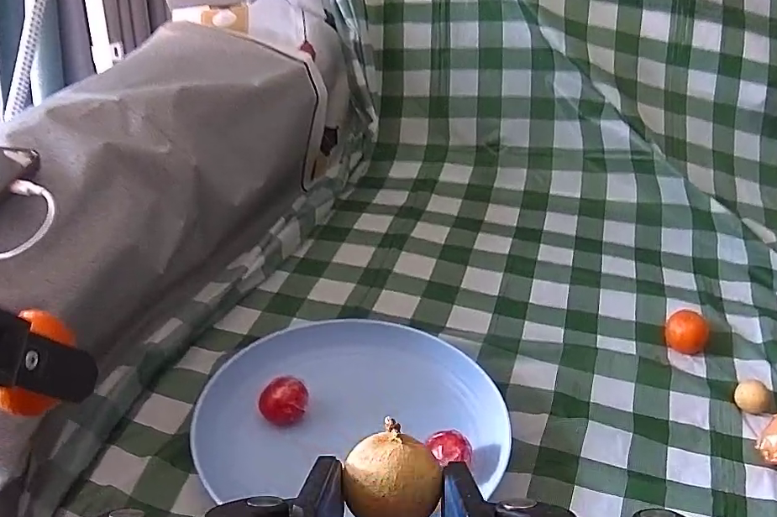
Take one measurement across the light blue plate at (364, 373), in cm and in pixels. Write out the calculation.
True size: about 19.8 cm
Opposite edges: (194, 412), (506, 407)
Apparent size = sqrt((506 - 194)^2 + (412 - 407)^2) = 312 px
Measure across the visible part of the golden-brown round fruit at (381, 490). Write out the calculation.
True size: about 2.0 cm
Opposite edges: (357, 515), (426, 446)
Apparent size = sqrt((426 - 357)^2 + (515 - 446)^2) = 98 px
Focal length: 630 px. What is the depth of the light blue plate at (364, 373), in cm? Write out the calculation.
Depth = focal length * true size / apparent size = 630 * 19.8 / 312 = 40.0 cm
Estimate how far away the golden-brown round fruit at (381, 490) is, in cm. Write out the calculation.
Depth = focal length * true size / apparent size = 630 * 2.0 / 98 = 12.9 cm
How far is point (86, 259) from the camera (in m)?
0.372
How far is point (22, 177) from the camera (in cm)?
34.5
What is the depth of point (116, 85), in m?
0.485
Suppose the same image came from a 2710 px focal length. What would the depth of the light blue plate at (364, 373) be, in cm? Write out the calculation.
Depth = focal length * true size / apparent size = 2710 * 19.8 / 312 = 172.0 cm
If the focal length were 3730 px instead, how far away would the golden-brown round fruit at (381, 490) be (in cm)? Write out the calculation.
Depth = focal length * true size / apparent size = 3730 * 2.0 / 98 = 76.1 cm
